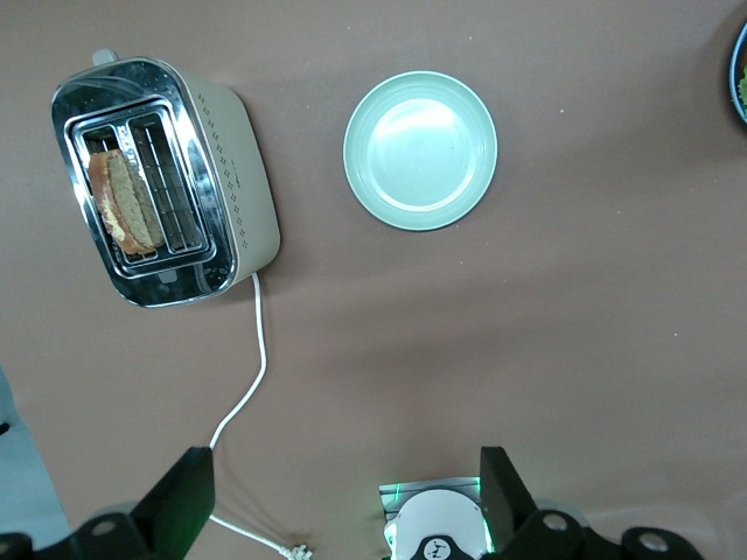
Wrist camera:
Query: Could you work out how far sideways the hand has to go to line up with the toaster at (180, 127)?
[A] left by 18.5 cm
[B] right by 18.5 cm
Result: A
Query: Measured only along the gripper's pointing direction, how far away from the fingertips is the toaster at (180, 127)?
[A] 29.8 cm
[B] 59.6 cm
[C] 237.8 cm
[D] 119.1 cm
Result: A
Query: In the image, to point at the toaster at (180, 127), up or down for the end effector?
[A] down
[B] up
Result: B
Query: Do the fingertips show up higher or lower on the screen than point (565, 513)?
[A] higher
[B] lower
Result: A
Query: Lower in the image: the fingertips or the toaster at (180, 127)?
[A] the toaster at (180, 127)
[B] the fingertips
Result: B
